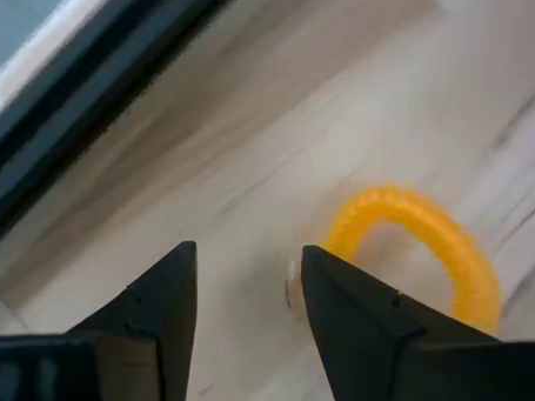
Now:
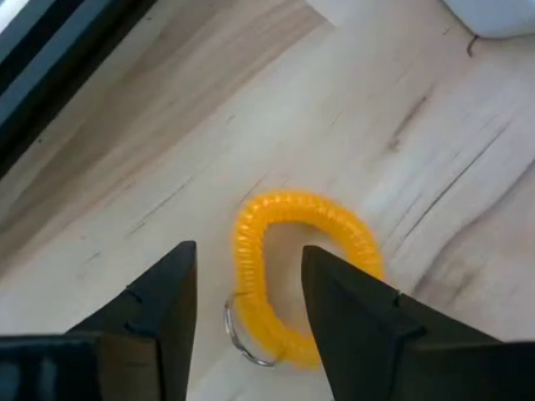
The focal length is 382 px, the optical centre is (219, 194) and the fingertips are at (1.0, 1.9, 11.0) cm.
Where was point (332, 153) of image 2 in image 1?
[434, 146]
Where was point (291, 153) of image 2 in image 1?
[390, 144]
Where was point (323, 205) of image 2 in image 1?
[415, 204]
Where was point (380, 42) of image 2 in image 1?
[496, 32]
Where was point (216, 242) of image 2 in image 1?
[308, 230]
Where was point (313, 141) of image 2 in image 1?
[414, 133]
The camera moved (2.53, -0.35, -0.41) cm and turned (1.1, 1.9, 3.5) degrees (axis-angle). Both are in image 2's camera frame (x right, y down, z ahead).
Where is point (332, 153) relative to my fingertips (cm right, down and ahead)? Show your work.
In image 1: (434, 146)
Lens distortion: small
With the camera's turn undone = (434, 146) rotated by (-1.1, -1.9, -3.5) degrees = (414, 142)
Disparity in x = 414 - 332 = 82 px
Pixels from centre = 414 - 219 = 195 px
Depth = (focal length * move right - pixels from centre * move ahead) / disparity = (382 * 2.53 - 195 * (-0.41)) / 82 = (966.46 - (-79.95)) / 82 = 1046.41 / 82 = 12.8 cm
Right of the camera = (x - centre x) * depth / focal length = (332 - 219) * 12.8 / 382 = 3.8 cm
Down from the camera = (y - centre y) * depth / focal length = (153 - 194) * 12.8 / 382 = -1.4 cm
From the fingertips = (right, down, depth) - fingertips = (3.8, -1.4, 12.8) - (1.0, 1.9, 11.0) = (2.8, -3.3, 1.8) cm
Would closing now pinch that exact spot? no
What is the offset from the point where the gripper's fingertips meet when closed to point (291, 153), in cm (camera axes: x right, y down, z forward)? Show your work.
In image 1: (390, 144)
Lens distortion: small
With the camera's turn undone = (390, 144) rotated by (-1.1, -1.9, -3.5) degrees = (372, 142)
Disparity in x = 372 - 291 = 81 px
Pixels from centre = 372 - 219 = 153 px
Depth = (focal length * move right - pixels from centre * move ahead) / disparity = (382 * 2.53 - 153 * (-0.41)) / 81 = (966.46 - (-62.73)) / 81 = 1029.19 / 81 = 12.7 cm
Right of the camera = (x - centre x) * depth / focal length = (291 - 219) * 12.7 / 382 = 2.4 cm
Down from the camera = (y - centre y) * depth / focal length = (153 - 194) * 12.7 / 382 = -1.4 cm
From the fingertips = (right, down, depth) - fingertips = (2.4, -1.4, 12.7) - (1.0, 1.9, 11.0) = (1.4, -3.3, 1.7) cm
Would closing now pinch that exact spot? no
